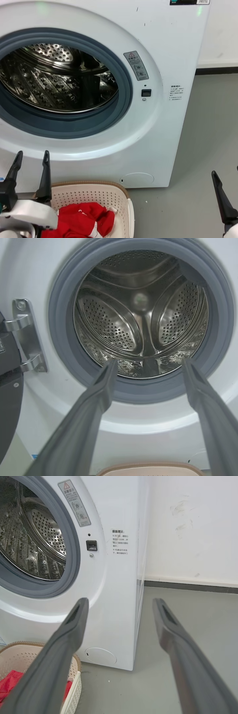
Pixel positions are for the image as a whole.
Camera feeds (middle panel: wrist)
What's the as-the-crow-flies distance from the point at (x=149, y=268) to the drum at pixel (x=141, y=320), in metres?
0.209

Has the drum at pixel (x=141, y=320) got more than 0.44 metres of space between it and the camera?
yep

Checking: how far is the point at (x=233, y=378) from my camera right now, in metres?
0.325

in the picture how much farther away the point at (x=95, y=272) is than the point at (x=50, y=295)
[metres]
0.324

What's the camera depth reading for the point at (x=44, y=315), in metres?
0.314

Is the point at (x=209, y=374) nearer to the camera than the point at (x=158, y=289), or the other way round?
point at (x=209, y=374)

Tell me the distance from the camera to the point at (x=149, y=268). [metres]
0.578

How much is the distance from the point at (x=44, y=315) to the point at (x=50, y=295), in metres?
0.038

